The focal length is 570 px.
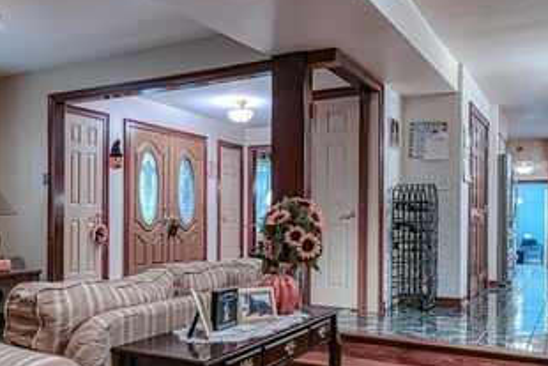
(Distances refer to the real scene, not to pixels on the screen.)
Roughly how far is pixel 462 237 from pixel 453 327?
1.50 meters

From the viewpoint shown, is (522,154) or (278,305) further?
(522,154)

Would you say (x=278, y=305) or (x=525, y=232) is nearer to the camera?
(x=278, y=305)

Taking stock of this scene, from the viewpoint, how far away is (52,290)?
1.75 m

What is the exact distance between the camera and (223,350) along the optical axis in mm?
1699

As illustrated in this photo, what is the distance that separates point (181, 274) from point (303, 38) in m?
2.33

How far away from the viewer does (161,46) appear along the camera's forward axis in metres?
5.21

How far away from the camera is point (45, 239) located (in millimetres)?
5788

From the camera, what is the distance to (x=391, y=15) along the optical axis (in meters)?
3.72

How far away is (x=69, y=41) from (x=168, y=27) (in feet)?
3.22

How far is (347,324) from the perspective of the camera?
4517 millimetres

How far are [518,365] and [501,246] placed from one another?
174 inches

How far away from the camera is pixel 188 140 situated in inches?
306

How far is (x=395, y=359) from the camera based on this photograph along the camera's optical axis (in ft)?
13.0

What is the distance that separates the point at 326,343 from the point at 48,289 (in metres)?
1.31

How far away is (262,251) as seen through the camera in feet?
8.04

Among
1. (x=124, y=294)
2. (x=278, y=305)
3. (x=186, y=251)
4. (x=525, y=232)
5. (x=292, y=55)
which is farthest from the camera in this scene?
(x=525, y=232)

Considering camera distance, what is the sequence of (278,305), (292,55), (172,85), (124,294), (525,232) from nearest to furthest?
(124,294), (278,305), (292,55), (172,85), (525,232)

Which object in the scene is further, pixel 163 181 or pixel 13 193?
pixel 163 181

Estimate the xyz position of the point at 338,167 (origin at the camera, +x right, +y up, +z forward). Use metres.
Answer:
(0.61, 0.14, 5.52)

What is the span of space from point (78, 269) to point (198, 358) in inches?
191

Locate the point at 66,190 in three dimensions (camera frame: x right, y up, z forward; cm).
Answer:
(-217, -8, 592)

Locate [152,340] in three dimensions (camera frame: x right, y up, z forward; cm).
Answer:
(-40, -52, 182)
